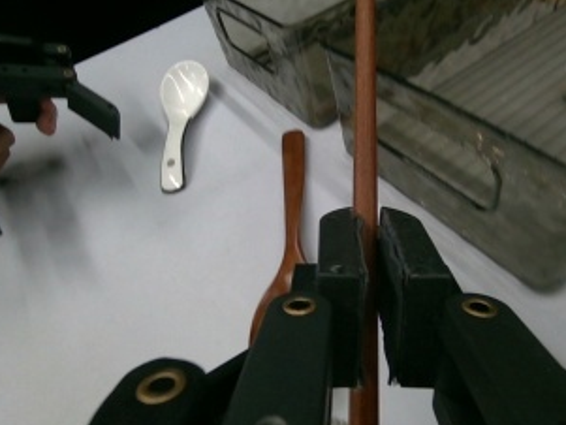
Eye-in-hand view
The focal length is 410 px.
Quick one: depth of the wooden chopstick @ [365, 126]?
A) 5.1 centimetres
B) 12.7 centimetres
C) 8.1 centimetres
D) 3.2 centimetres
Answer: B)
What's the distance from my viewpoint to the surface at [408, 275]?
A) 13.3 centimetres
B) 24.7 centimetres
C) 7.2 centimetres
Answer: C)
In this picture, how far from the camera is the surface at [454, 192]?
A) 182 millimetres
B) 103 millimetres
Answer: A)
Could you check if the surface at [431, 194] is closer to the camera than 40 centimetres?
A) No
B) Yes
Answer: B)
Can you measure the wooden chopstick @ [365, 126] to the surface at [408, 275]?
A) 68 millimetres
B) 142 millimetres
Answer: A)
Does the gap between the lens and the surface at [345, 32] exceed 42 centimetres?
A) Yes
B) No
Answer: B)
